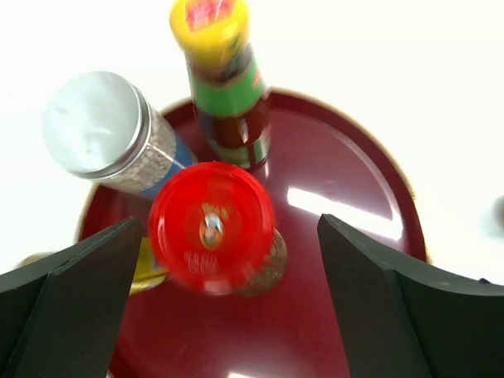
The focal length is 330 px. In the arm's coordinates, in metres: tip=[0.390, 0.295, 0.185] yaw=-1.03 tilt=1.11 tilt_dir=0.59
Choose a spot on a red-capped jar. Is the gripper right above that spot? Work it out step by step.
Red-capped jar: pixel (218, 243)
Spot straight below the gripper: (233, 227)
Error right in the image ≈ -0.007 m
Error up in the image ≈ -0.008 m
Image right, in the arm's axes = (cos(yaw), sin(yaw)) = (cos(-1.03), sin(-1.03)) = (0.515, -0.857)
Image up, in the arm's axes = (-sin(yaw), cos(yaw)) = (0.857, 0.515)
Move = error right * image right + error up * image up = -0.007 * (0.515, -0.857) + (-0.008) * (0.857, 0.515) = (-0.010, 0.002) m
Target = tip + move = (0.390, 0.295) + (-0.010, 0.002) = (0.380, 0.297) m
Length of the move = sqrt((-0.010)^2 + 0.002^2) = 0.010 m
Lined up (within 0.02 m)? 0.010 < 0.02, so yes
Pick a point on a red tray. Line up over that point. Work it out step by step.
Red tray: pixel (325, 166)
Spot straight below the gripper: (233, 227)
Error right in the image ≈ 0.073 m
Error up in the image ≈ 0.068 m
Image right, in the arm's axes = (cos(yaw), sin(yaw)) = (cos(-1.03), sin(-1.03)) = (0.515, -0.857)
Image up, in the arm's axes = (-sin(yaw), cos(yaw)) = (0.857, 0.515)
Move = error right * image right + error up * image up = 0.073 * (0.515, -0.857) + 0.068 * (0.857, 0.515) = (0.096, -0.028) m
Target = tip + move = (0.390, 0.295) + (0.096, -0.028) = (0.486, 0.267) m
Length of the move = sqrt(0.096^2 + (-0.028)^2) = 0.100 m
Lined up before the move (within 0.02 m)? 0.100 >= 0.02, so no
